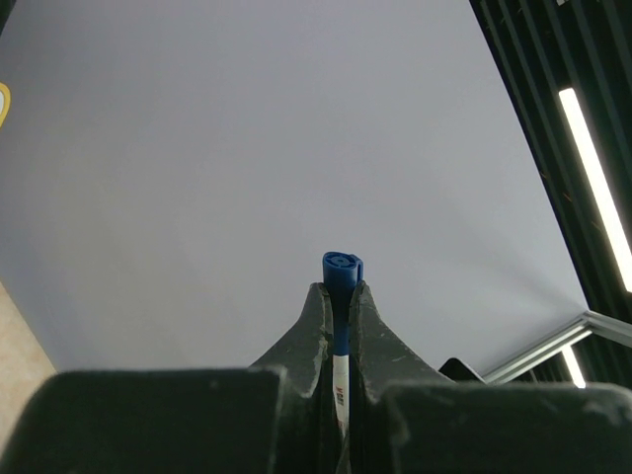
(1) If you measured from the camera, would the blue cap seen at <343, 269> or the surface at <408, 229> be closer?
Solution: blue cap seen at <343, 269>
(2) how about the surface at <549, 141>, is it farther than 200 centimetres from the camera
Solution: yes
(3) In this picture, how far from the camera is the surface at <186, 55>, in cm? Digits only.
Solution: 74.3
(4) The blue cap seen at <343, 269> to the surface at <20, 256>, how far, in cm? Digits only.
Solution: 77.8
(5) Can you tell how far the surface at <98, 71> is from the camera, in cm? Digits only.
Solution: 72.7
